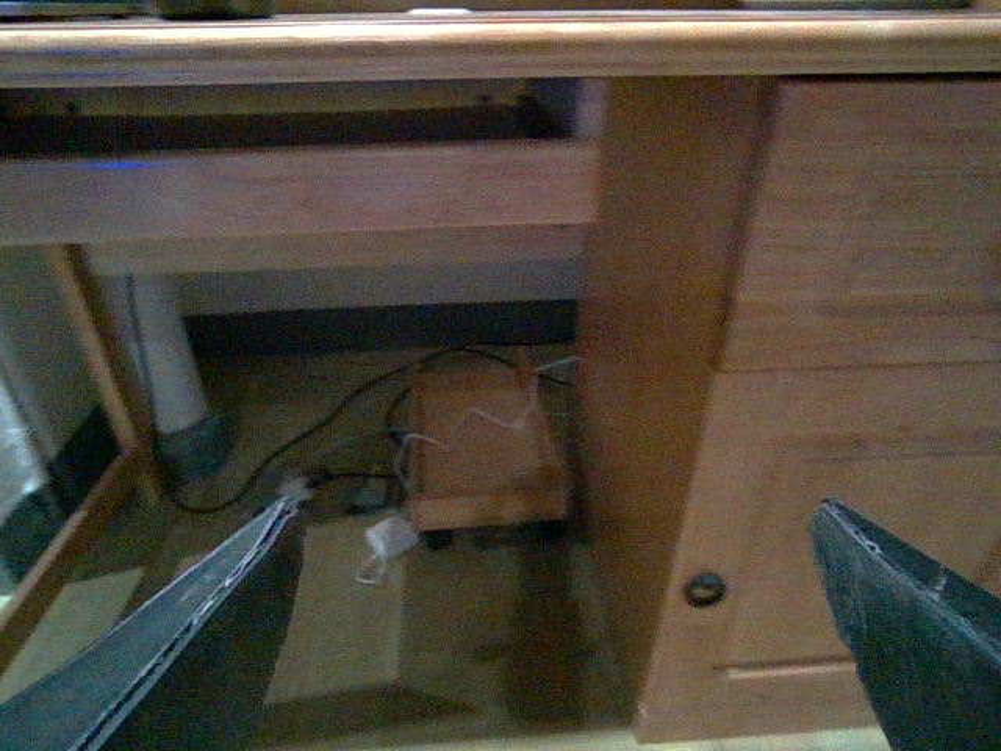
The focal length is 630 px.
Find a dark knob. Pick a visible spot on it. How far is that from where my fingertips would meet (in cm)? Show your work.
Where the fingertips would meet: pixel (549, 523), depth ≈ 10.0 cm
Dark knob: pixel (707, 587), depth ≈ 56.8 cm
Ahead = object depth - fingertip depth = 56.8 - 10.0 = 46.8 cm
Right of the fingertips ≈ 18.2 cm
Down from the fingertips ≈ 16.5 cm
Distance = √(ahead² + right² + down²) = √(46.8² + 18.2² + 16.5²) = 52.9 cm
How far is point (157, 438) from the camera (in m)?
1.049
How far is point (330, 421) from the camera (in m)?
1.231
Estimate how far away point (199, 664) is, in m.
0.072
